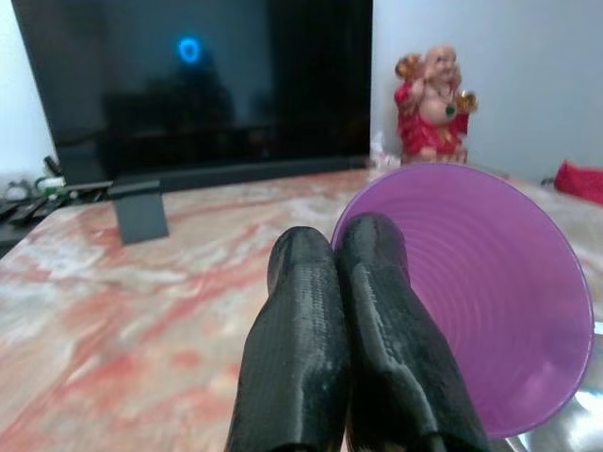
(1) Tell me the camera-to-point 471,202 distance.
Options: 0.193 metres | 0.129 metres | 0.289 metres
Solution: 0.129 metres
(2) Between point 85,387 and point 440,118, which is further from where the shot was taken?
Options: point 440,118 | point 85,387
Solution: point 440,118
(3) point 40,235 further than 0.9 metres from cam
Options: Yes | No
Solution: No
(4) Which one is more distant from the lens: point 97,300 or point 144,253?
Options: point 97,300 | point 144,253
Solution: point 144,253
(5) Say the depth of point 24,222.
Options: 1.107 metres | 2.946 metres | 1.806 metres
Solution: 1.107 metres
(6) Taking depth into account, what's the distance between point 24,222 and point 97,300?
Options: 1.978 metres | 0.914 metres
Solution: 0.914 metres
